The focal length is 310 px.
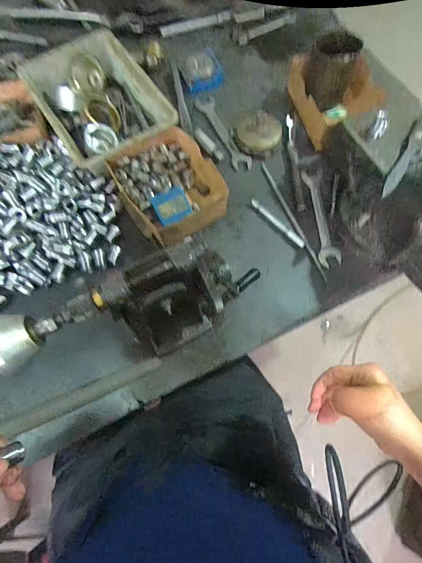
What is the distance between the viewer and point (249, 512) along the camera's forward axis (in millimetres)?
374

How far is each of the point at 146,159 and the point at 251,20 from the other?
1.379 ft

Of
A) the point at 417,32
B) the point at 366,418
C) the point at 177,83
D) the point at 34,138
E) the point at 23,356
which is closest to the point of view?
the point at 23,356

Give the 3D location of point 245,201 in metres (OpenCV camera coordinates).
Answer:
(0.057, -0.129, 0.504)

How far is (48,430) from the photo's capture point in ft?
1.292

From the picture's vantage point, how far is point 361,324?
104.6cm

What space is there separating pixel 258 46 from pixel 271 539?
0.804 m

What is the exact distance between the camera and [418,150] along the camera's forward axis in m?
0.395

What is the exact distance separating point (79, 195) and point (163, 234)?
0.160 meters

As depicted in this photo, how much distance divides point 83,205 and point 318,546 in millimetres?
525

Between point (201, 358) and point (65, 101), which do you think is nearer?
point (201, 358)

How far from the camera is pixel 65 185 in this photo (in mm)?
477

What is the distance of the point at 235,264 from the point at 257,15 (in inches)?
22.41

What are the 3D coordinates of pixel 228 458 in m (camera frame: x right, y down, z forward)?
(0.027, 0.264, 0.470)

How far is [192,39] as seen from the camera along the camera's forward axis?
2.011ft

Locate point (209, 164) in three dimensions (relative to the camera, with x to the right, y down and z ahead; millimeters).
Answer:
(-2, -180, 482)

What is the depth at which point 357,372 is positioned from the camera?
0.343m

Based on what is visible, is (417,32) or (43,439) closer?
(43,439)

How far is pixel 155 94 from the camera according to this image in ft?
1.670

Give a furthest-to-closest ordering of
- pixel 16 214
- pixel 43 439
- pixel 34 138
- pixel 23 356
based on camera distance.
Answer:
pixel 34 138 > pixel 16 214 > pixel 43 439 > pixel 23 356

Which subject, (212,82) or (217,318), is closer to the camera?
(217,318)

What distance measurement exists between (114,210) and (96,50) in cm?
30.7

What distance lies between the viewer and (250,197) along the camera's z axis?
1.666 ft
